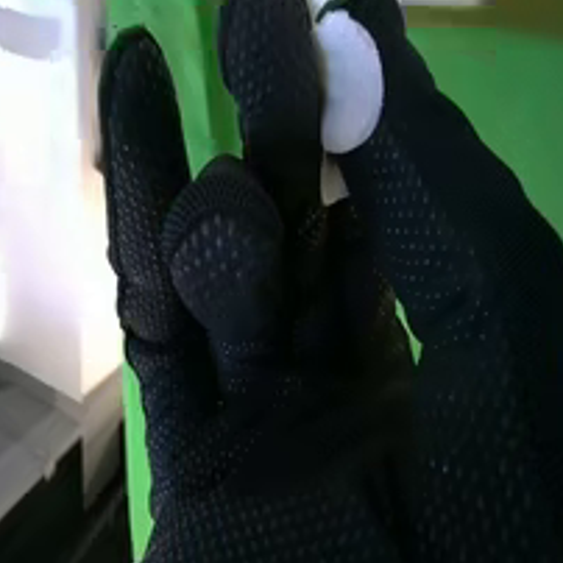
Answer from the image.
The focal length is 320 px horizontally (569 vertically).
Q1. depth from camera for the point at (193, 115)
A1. 0.797 metres or so.

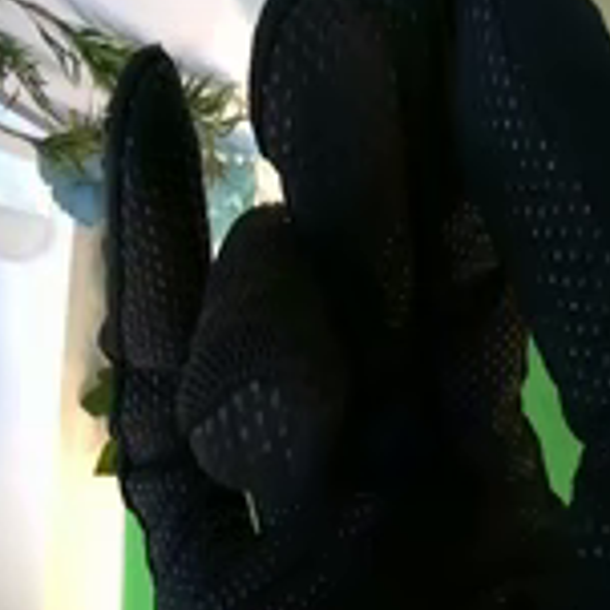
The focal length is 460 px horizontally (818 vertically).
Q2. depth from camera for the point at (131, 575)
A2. 1.090 metres or so.

